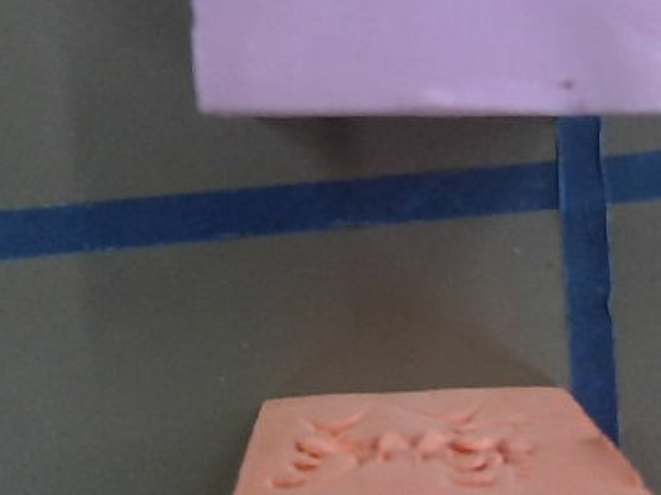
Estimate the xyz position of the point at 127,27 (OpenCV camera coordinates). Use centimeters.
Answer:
(-3.8, -4.2, 15.7)

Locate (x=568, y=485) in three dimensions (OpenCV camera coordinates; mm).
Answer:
(35, 35, 121)

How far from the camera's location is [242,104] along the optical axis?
102 mm

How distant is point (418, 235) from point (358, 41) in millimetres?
68

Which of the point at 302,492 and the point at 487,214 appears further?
the point at 487,214

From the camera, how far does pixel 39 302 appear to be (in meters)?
0.17

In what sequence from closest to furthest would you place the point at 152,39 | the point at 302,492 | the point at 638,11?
the point at 638,11
the point at 302,492
the point at 152,39

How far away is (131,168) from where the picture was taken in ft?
0.53

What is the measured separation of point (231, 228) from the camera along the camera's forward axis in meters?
0.16

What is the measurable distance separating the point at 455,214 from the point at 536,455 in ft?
0.17

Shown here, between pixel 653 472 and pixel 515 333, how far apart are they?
0.04 m

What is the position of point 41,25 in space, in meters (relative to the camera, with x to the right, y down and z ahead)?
(-0.054, -0.042, 0.157)

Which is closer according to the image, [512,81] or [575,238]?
[512,81]

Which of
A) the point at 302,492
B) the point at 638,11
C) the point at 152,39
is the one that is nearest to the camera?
the point at 638,11

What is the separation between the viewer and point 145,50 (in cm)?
15.8

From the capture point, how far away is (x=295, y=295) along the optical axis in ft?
0.54

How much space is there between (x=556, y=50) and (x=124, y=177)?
0.09 metres

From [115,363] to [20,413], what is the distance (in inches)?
0.84

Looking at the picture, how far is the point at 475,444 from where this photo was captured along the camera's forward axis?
138mm

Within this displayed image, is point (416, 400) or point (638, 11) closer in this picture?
point (638, 11)

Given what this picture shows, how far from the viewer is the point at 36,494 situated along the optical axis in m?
0.17

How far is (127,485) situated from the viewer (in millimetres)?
171

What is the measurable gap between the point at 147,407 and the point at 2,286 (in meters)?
0.04
